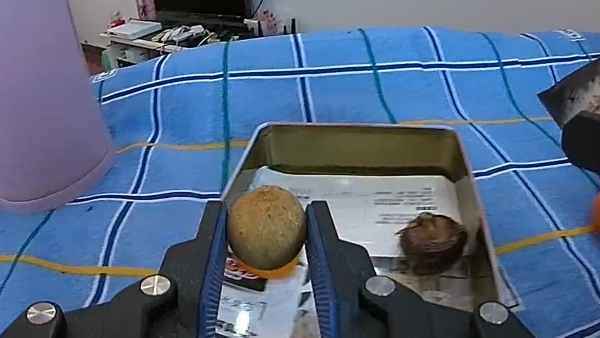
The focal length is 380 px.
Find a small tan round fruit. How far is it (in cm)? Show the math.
Position in the image: (267, 228)
Edges: (227, 228), (305, 228)
Size in pixels = 305 - 227 = 78 px
Actual size ≈ 2.3 cm
Depth = focal length × actual size / size in pixels = 380 × 2.3 / 78 = 11.2 cm
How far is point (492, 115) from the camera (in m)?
0.342
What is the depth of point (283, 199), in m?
0.114
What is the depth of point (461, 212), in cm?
22.3
